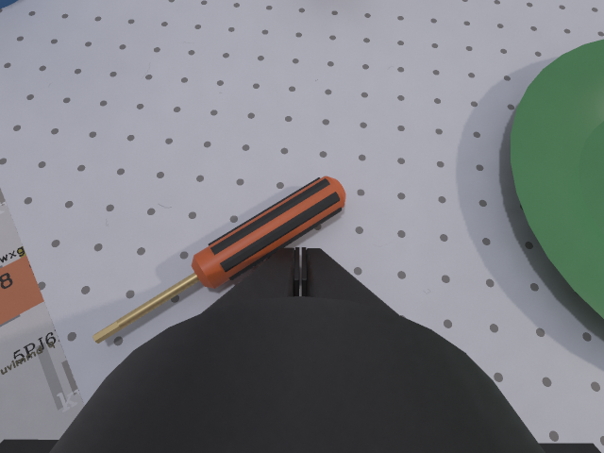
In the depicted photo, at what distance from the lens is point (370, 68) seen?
0.694 feet

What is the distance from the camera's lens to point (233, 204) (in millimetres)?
181

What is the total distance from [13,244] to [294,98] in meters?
0.15

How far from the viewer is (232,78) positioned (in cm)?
20.7

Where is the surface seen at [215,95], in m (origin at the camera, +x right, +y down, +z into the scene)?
(-0.045, -0.068, 0.203)

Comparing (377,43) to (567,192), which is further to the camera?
(377,43)

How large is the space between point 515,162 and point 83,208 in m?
0.20

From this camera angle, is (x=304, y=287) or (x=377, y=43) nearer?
(x=304, y=287)

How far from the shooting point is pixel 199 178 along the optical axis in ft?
0.61

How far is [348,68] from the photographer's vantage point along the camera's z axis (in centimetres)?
21.1

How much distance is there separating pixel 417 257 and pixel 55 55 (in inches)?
8.54

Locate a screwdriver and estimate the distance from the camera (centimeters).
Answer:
(250, 243), 15.6 centimeters

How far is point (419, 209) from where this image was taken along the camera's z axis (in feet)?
0.59

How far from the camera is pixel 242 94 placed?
20.4 centimetres

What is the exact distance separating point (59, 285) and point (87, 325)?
0.02m

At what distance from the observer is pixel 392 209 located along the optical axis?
0.594 feet

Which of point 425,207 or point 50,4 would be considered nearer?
point 425,207

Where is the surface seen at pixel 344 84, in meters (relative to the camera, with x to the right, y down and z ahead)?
(0.023, -0.075, 0.207)
